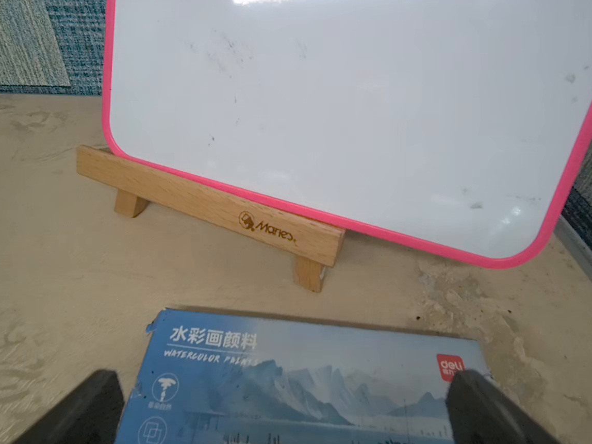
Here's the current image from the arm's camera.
1. How far must the fingertips go to be at the wooden stand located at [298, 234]? No need to be exact. Answer in a sentence.
The straight-line distance between the gripper tips and the wooden stand is 4 in.
